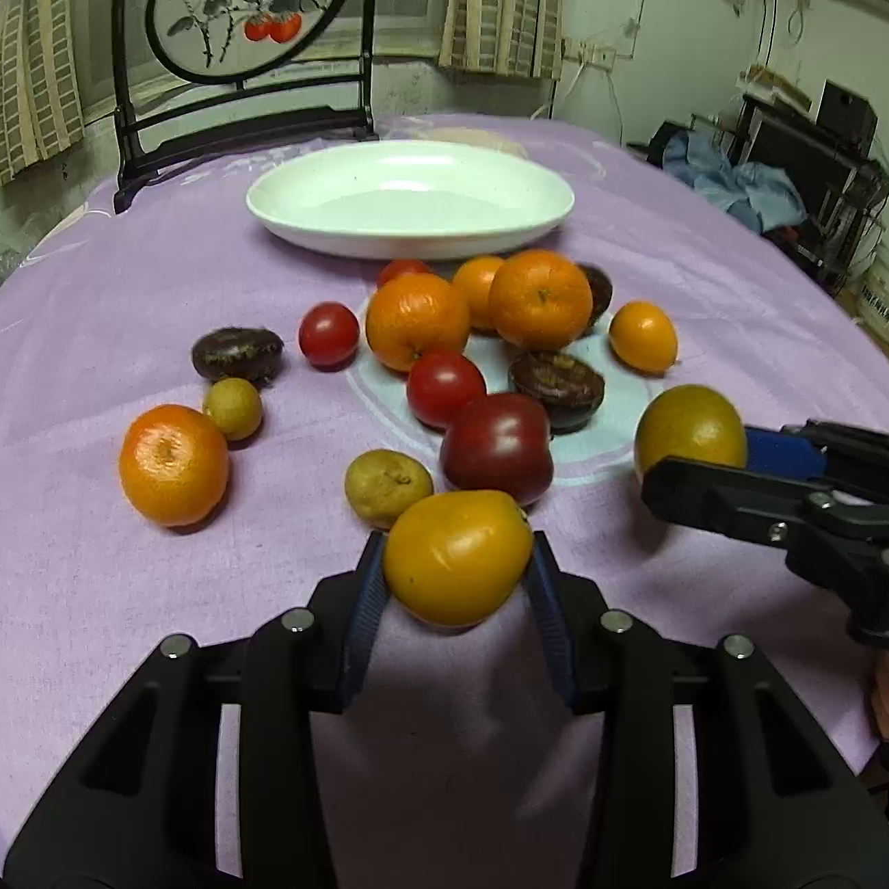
The real width of the yellow-orange kumquat is roughly 0.039 m.
Of the yellow-orange kumquat and the white oval plate, the more remote from the camera is the white oval plate.
